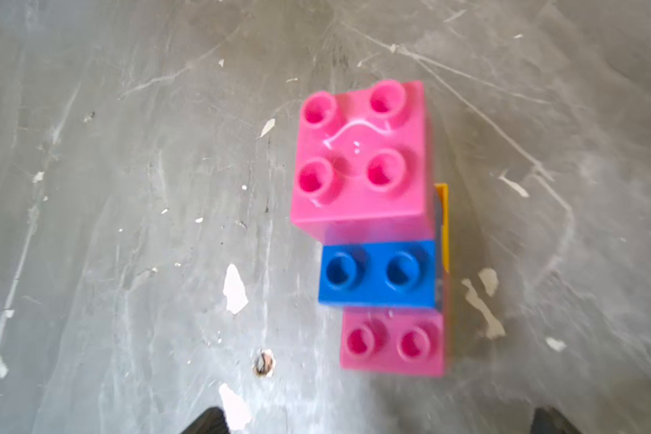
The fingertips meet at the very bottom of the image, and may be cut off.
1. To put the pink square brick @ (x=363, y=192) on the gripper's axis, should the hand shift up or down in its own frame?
up
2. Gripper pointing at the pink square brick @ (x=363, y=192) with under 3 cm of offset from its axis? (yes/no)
no
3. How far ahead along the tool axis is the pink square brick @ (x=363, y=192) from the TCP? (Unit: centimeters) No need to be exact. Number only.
1
